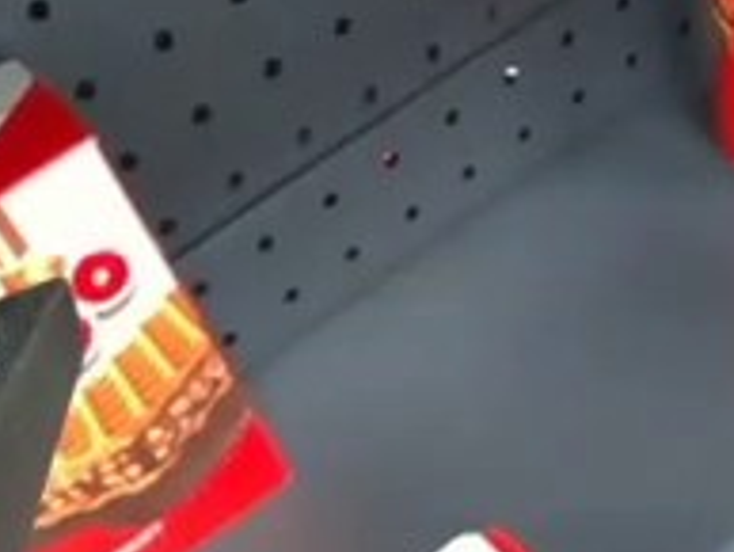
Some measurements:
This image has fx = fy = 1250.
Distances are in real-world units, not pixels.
distance from the point at (424, 93) to the point at (378, 241): 5.0 centimetres
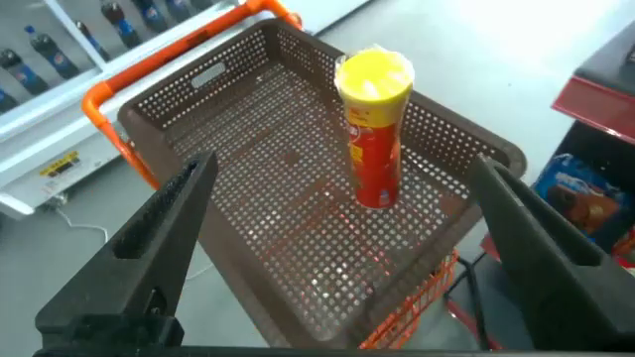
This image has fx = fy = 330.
distance from the point at (389, 297) to the point at (190, 224): 27.9 centimetres
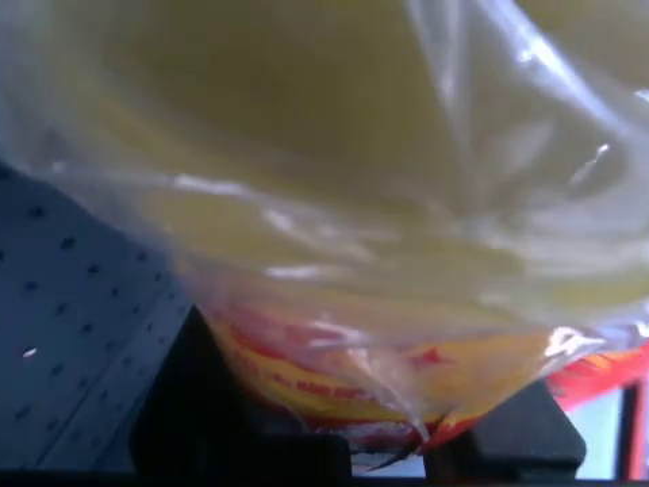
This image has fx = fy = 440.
distance from the point at (169, 298) to the point at (93, 426): 8.7 centimetres
